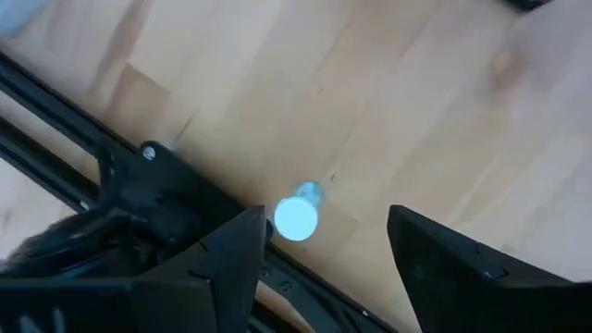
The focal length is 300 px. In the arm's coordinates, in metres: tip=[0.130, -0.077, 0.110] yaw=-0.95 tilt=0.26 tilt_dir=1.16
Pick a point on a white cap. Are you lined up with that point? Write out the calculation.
White cap: at (297, 214)
Where the gripper would land: (334, 172)
Gap right in the picture ≈ -0.021 m
Gap up in the picture ≈ -0.018 m
Picture right, in the arm's axes = (cos(yaw), sin(yaw)) = (cos(-0.95), sin(-0.95)) = (0.582, -0.813)
Picture up, in the arm's axes = (-sin(yaw), cos(yaw)) = (0.813, 0.582)
Move = gap right × picture right + gap up × picture up = -0.021 × (0.582, -0.813) + (-0.018) × (0.813, 0.582) = (-0.027, 0.007) m
New position = tip + move = (0.130, -0.077) + (-0.027, 0.007) = (0.103, -0.070) m
Length of the move = √((-0.027)² + 0.007²) = 0.028 m
Lined up (within 0.02 m)? 0.028 ≥ 0.02, so no
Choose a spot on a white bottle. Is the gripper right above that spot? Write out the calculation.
White bottle: at (17, 18)
Where the gripper would land: (334, 172)
Gap right in the picture ≈ -0.272 m
Gap up in the picture ≈ 0.130 m
Picture right, in the arm's axes = (cos(yaw), sin(yaw)) = (cos(-0.95), sin(-0.95)) = (0.582, -0.813)
Picture up, in the arm's axes = (-sin(yaw), cos(yaw)) = (0.813, 0.582)
Move = gap right × picture right + gap up × picture up = -0.272 × (0.582, -0.813) + 0.130 × (0.813, 0.582) = (-0.053, 0.297) m
New position = tip + move = (0.130, -0.077) + (-0.053, 0.297) = (0.077, 0.220) m
Length of the move = √((-0.053)² + 0.297²) = 0.302 m
Lined up (within 0.02 m)? 0.302 ≥ 0.02, so no
